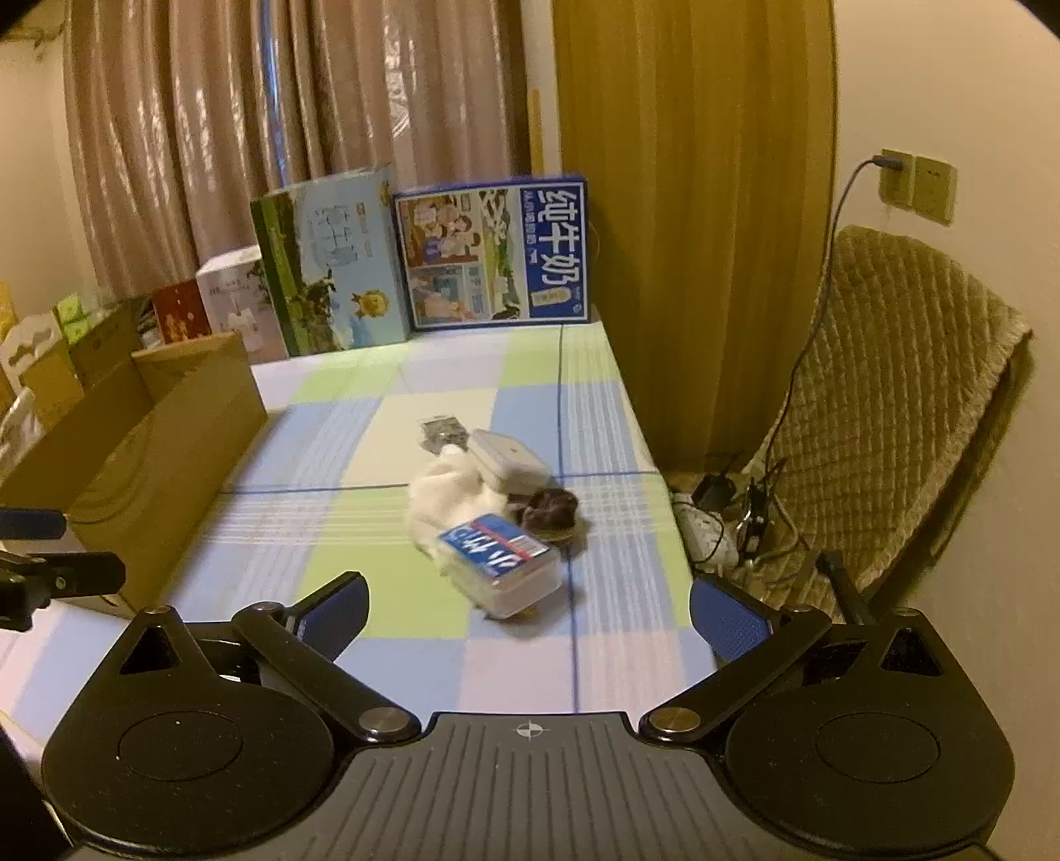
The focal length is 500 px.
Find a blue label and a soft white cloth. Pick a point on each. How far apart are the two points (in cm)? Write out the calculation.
Blue label: pixel (554, 210), depth ≈ 64.0 cm
Soft white cloth: pixel (450, 495), depth ≈ 39.8 cm
Difference across the image ≈ 39.2 cm
Depth difference = 64.0 - 39.8 = 24.2 cm
Total distance = √(difference across the image² + depth difference²) = √(39.2² + 24.2²) = 46.1 cm
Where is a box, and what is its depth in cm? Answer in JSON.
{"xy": [487, 252], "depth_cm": 68.5}
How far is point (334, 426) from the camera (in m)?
0.567
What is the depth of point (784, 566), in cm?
74.5
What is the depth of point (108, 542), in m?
0.301
